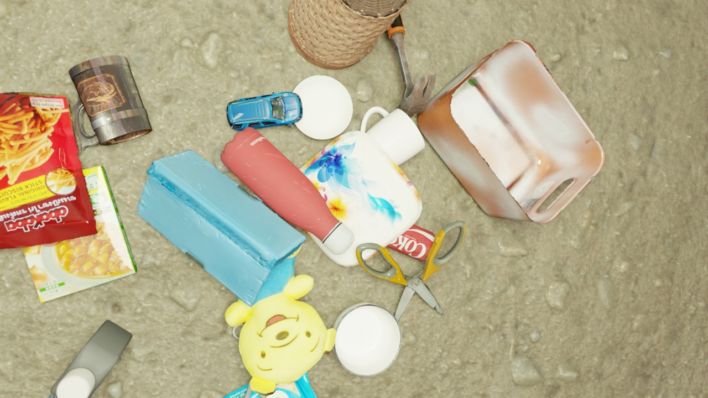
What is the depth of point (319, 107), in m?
0.82
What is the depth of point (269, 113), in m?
0.77
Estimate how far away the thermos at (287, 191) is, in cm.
77.2
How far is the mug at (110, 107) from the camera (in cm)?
73.2
